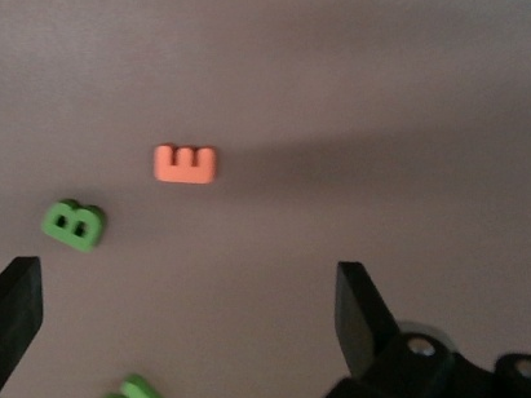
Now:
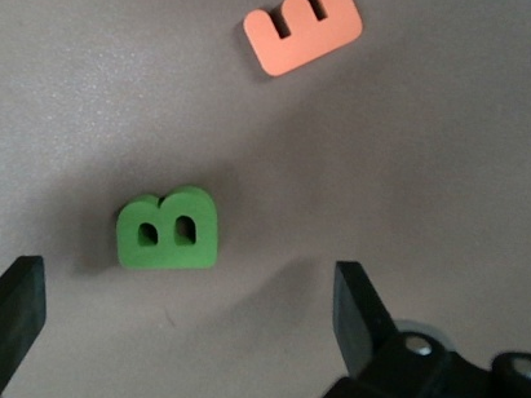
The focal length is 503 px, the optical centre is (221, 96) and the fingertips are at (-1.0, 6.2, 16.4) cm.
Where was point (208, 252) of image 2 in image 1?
[87, 245]
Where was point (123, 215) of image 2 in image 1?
[54, 205]
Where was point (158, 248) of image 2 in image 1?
[63, 230]
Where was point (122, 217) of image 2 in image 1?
[53, 206]
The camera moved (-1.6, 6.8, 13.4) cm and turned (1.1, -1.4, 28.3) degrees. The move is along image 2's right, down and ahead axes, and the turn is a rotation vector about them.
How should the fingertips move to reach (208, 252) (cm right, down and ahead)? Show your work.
In image 1: (87, 245)
Lens distortion: small
Without the rotation = (87, 245) rotated by (-1.1, 1.4, -28.3) degrees = (188, 298)
Shift in y = 298 - 252 = 46 px
Pixels from centre = 298 - 96 = 202 px
Depth = (focal length * move down - pixels from centre * move ahead) / shift = (503 * 6.8 - 202 * 13.4) / 46 = (3420.4 - 2706.8) / 46 = 713.6 / 46 = 15.5 cm
Right of the camera = (x - centre x) * depth / focal length = (208 - 221) * 15.5 / 503 = -0.4 cm
Down from the camera = (y - centre y) * depth / focal length = (252 - 96) * 15.5 / 503 = 4.8 cm
Offset = (right, down, depth) - fingertips = (-0.4, 4.8, 15.5) - (-1.0, 6.2, 16.4) = (0.6, -1.4, -0.9) cm
If I closed now, would that point be between the fingertips? maybe
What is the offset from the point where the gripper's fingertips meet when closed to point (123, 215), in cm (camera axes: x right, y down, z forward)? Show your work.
In image 1: (54, 205)
Lens distortion: small
Without the rotation = (54, 205) rotated by (-1.1, 1.4, -28.3) degrees = (140, 277)
Shift in y = 277 - 215 = 62 px
Pixels from centre = 277 - 96 = 181 px
Depth = (focal length * move down - pixels from centre * move ahead) / shift = (503 * 6.8 - 181 * 13.4) / 62 = (3420.4 - 2425.4) / 62 = 995 / 62 = 16.0 cm
Right of the camera = (x - centre x) * depth / focal length = (123 - 221) * 16.0 / 503 = -3.1 cm
Down from the camera = (y - centre y) * depth / focal length = (215 - 96) * 16.0 / 503 = 3.8 cm
Offset = (right, down, depth) - fingertips = (-3.1, 3.8, 16.0) - (-1.0, 6.2, 16.4) = (-2.1, -2.4, -0.4) cm
If I closed now, would that point be between the fingertips? no
